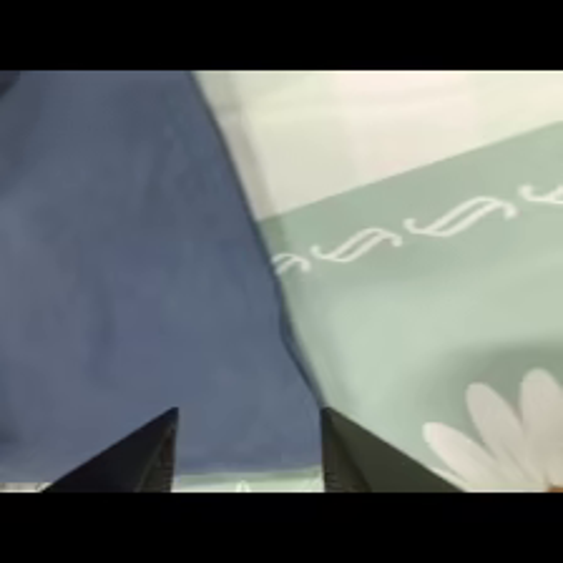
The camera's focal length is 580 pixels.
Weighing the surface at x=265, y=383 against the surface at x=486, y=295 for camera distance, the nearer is the surface at x=486, y=295.
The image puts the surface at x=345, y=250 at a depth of 21.5 cm.
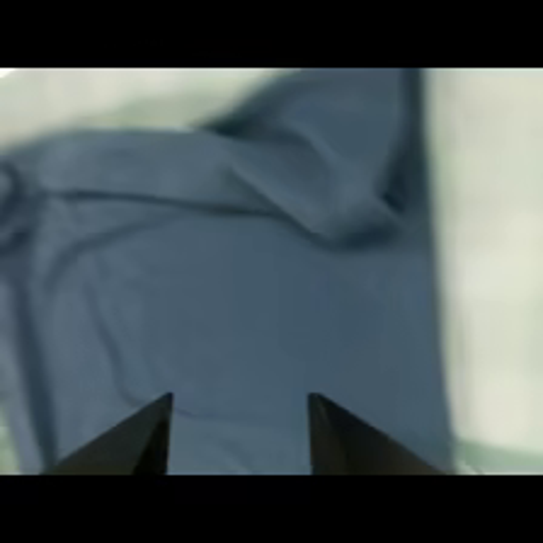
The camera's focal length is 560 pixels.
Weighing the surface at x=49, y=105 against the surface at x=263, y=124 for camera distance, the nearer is the surface at x=263, y=124.
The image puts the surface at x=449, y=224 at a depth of 26.7 cm.
